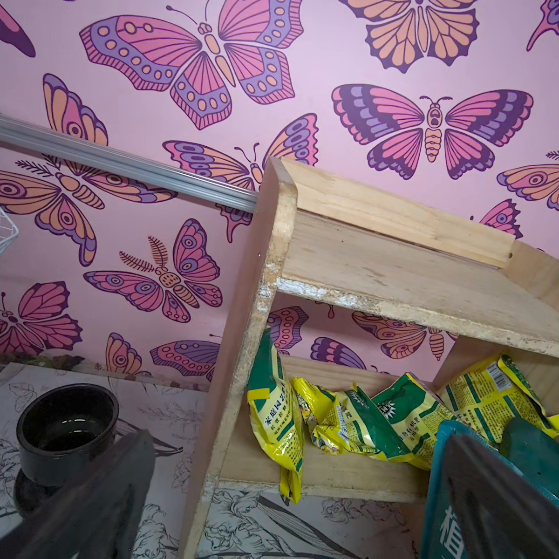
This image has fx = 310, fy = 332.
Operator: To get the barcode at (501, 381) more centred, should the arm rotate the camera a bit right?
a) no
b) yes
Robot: b)
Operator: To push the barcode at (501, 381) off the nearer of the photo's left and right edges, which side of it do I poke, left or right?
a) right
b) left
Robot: b)
